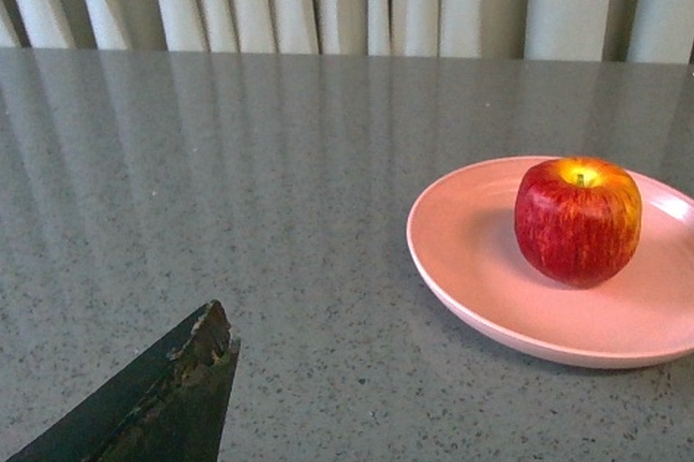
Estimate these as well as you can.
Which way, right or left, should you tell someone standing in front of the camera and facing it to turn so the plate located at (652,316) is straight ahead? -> left
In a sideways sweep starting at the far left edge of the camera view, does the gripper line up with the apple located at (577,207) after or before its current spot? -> after
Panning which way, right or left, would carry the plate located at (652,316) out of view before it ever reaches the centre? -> left
